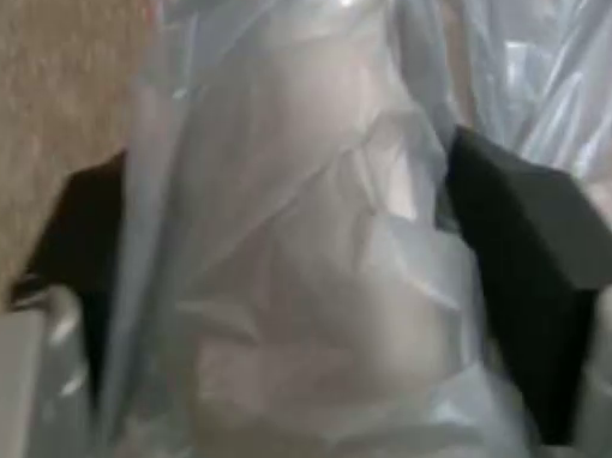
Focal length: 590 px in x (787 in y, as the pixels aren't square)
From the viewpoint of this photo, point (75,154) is 0.36m away.
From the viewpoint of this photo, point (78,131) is 0.37m away.
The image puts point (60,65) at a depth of 0.37m.
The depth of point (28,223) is 0.35m.
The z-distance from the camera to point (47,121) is 0.36m.
